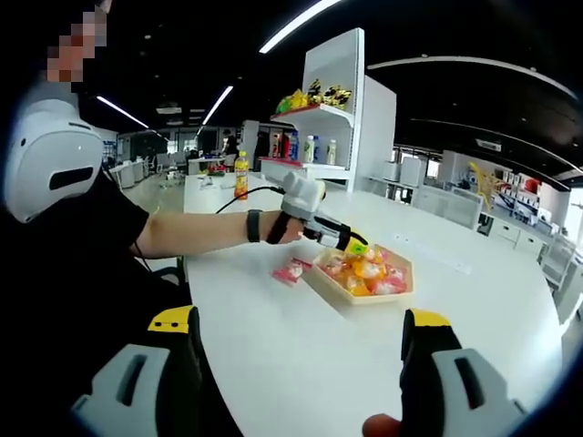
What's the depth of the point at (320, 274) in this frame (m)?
About 0.338 m.
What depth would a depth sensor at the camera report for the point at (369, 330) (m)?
About 0.234 m.
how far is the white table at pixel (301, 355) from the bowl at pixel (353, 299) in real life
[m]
About 0.118 m.
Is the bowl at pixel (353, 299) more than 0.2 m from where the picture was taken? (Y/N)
Y.
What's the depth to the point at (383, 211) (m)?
About 0.864 m.
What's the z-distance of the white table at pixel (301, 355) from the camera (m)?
About 0.194 m.
